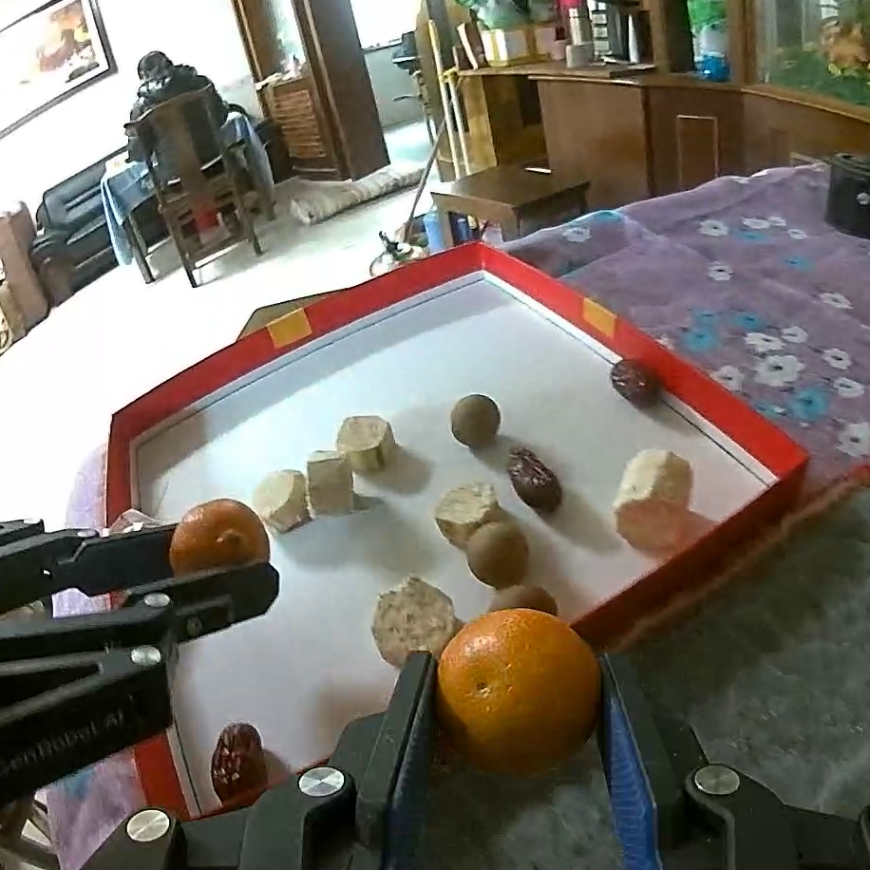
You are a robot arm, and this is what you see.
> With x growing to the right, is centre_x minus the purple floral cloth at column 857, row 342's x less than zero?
yes
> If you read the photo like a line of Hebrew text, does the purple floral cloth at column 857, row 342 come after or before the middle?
before
